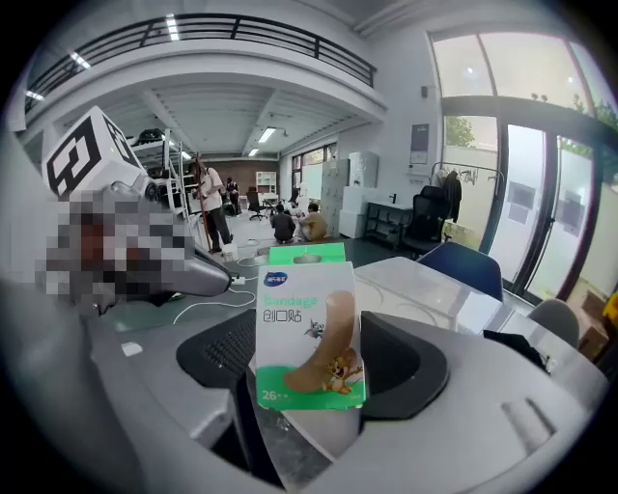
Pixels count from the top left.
In this picture, how far from the camera is the spot at x=385, y=298? Don't use digits. Twenty-three centimetres.
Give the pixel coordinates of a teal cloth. No teal cloth in view.
Would you say the spot at x=355, y=233 or the spot at x=242, y=177 is farther from the camera? The spot at x=242, y=177.
Give the pixel coordinates of the bandage box. x=307, y=332
